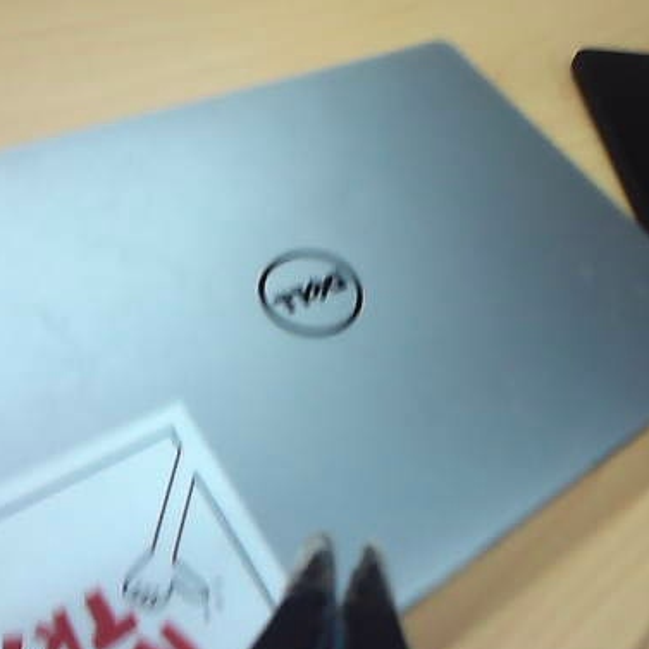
In the approach direction, what's the distance between the fingertips and the white sticker?

9.0 centimeters

In this image, how far are the gripper's fingertips from the silver laptop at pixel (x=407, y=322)?

20.8 centimeters

Does the end effector need a leftward or rightward shift to align with the white sticker?

Left

